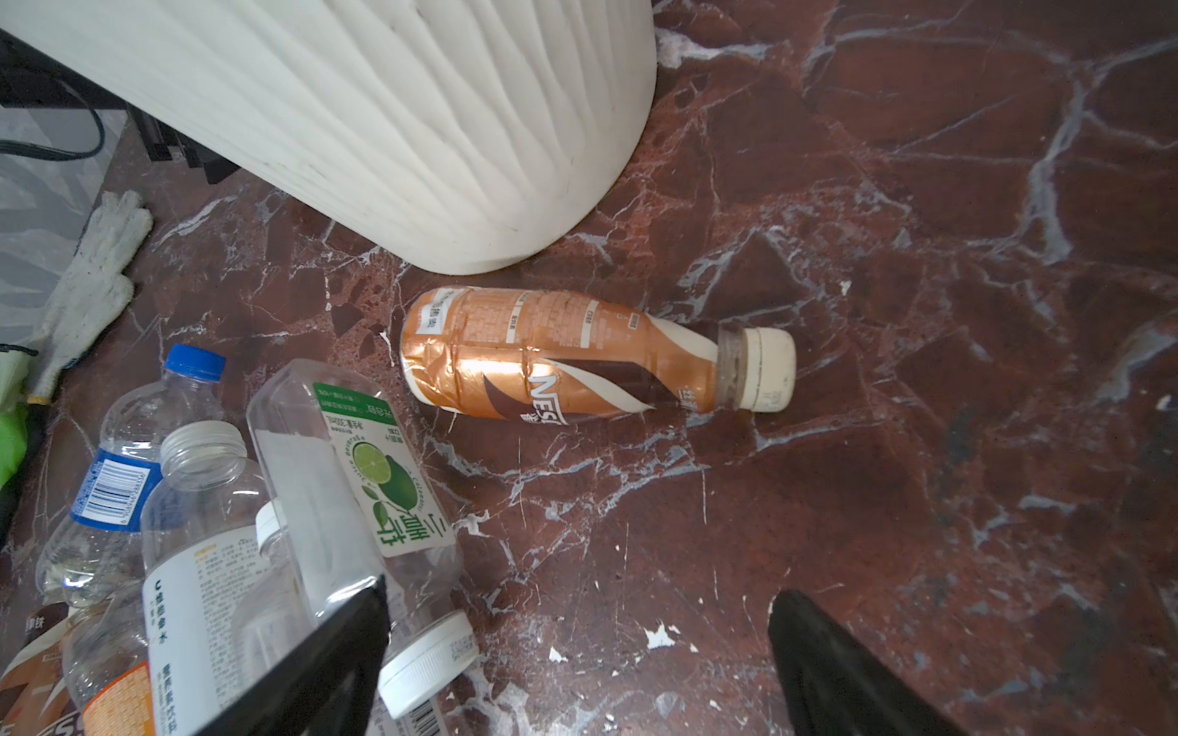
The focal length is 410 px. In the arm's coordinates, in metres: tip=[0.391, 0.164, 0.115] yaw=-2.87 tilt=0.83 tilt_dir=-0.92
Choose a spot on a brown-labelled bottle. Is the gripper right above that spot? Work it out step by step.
Brown-labelled bottle: at (560, 356)
Going straight down, the gripper lands at: (654, 554)
Error right in the picture ≈ -0.022 m
Error up in the picture ≈ 0.074 m
Picture right, in the arm's axes = (cos(yaw), sin(yaw)) = (cos(-2.87), sin(-2.87)) = (-0.963, -0.268)
Picture up, in the arm's axes = (-sin(yaw), cos(yaw)) = (0.268, -0.963)
Move = error right × picture right + error up × picture up = -0.022 × (-0.963, -0.268) + 0.074 × (0.268, -0.963) = (0.041, -0.065) m
Goal = tip + move = (0.391, 0.164) + (0.041, -0.065) = (0.432, 0.099) m
Length of the move = √(0.041² + (-0.065)²) = 0.077 m
Lined up (within 0.02 m)? 0.077 ≥ 0.02, so no
